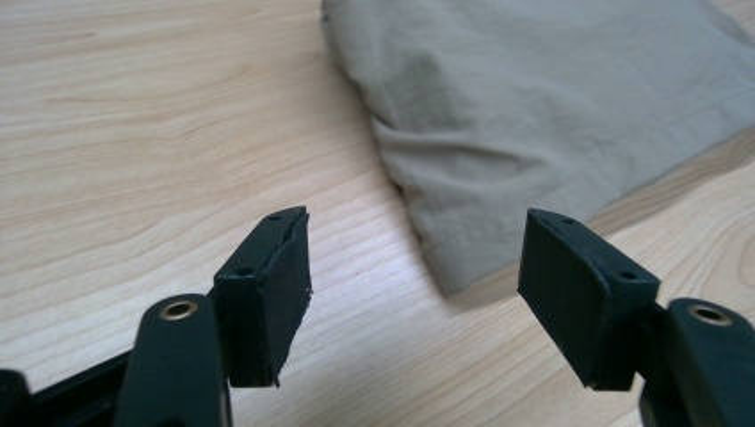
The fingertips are 4.6 cm off the table.
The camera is 13.6 cm above the table.
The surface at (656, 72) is 3.8 cm above the table.
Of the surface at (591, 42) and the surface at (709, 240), the surface at (591, 42) is higher.
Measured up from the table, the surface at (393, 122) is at 2.3 cm.
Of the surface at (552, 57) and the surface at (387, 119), the surface at (387, 119) is lower.
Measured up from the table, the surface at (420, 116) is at 3.1 cm.
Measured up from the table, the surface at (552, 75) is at 4.2 cm.
